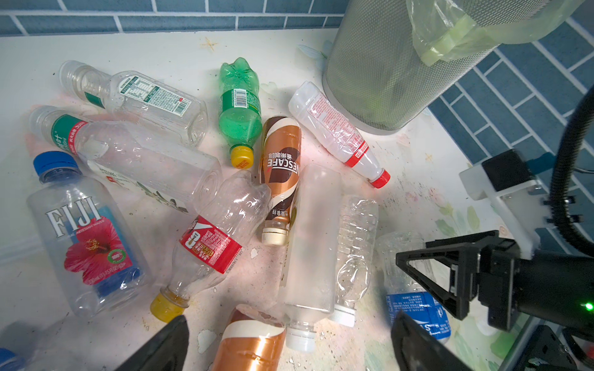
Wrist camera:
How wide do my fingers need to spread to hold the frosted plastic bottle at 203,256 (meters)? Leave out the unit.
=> 0.057
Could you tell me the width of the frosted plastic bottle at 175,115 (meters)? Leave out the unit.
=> 0.055
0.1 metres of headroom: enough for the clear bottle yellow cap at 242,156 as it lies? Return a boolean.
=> true
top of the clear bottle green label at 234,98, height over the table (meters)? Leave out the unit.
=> 0.062
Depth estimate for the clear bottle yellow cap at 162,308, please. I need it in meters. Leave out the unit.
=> 0.198
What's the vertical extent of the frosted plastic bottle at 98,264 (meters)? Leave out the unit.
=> 0.055
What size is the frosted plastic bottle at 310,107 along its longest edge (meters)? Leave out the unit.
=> 0.207
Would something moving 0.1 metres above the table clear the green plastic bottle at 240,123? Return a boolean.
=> true
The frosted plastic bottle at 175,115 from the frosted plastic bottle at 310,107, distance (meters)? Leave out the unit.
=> 0.192
